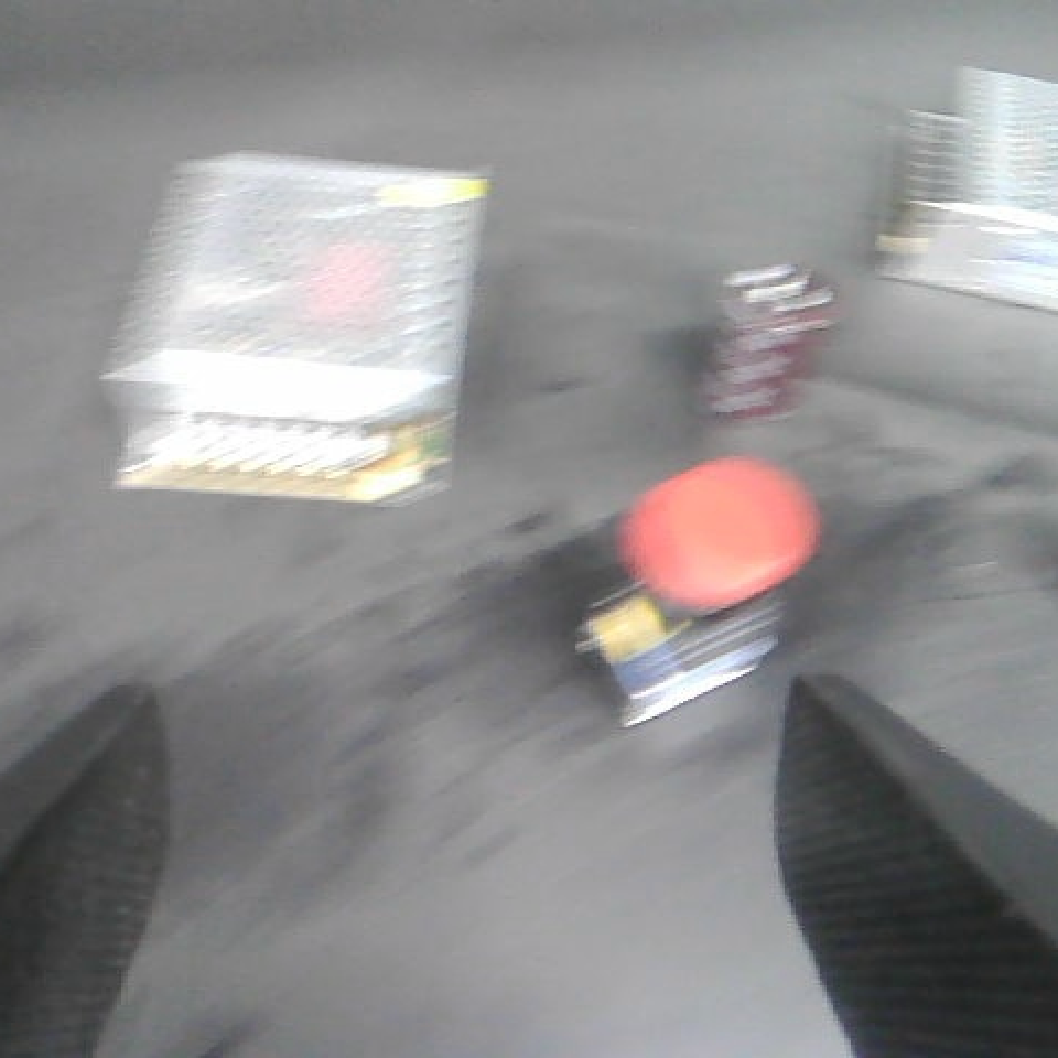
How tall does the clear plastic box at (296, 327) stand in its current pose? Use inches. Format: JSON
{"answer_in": 1.6}

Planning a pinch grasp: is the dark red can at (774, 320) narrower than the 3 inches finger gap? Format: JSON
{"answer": true}

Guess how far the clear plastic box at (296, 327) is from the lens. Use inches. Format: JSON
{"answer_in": 14.4}

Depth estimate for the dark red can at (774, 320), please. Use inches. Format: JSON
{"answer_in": 14.2}

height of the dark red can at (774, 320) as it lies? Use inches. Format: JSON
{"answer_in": 2.1}

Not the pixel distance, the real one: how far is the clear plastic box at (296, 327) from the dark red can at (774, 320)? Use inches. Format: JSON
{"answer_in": 6.2}

